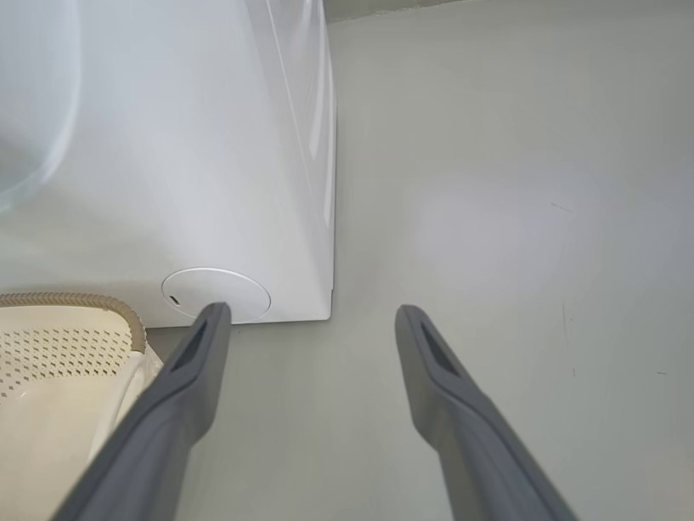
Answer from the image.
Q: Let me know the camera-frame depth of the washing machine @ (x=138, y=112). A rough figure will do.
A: around 0.24 metres
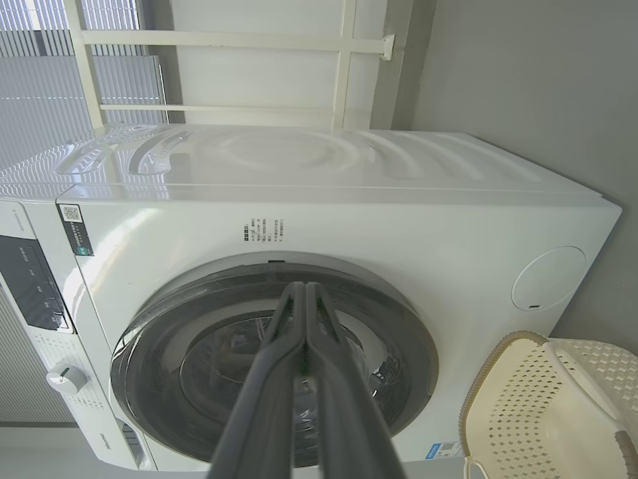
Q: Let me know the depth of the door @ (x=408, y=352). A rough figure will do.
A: around 0.42 metres
